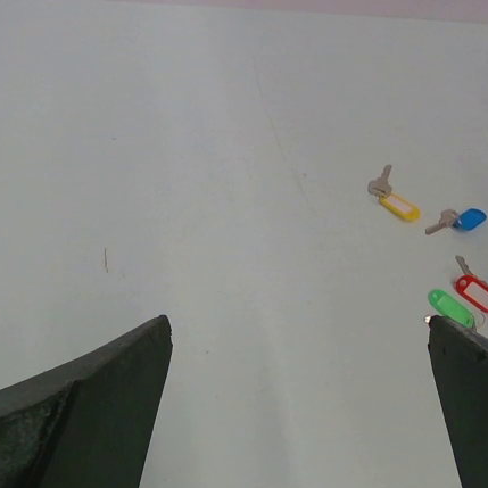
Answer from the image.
Tell me how much farther the gripper must advance to line up with the yellow tag near 396,203. Use a full sentence. Answer: Along the gripper's pointing direction, the yellow tag near 396,203 lies ahead of the fingertips by 283 millimetres.
What's the approach distance from the fingertips to the blue tag near 464,217? Use a full sentence. Answer: Looking down the gripper's axis, the fingertips are behind the blue tag near 464,217 by 275 millimetres.
Looking at the image, is the yellow tag near 396,203 situated on the gripper's left or right? Use a full sentence. Answer: Relative to the gripper, the yellow tag near 396,203 is on the right.
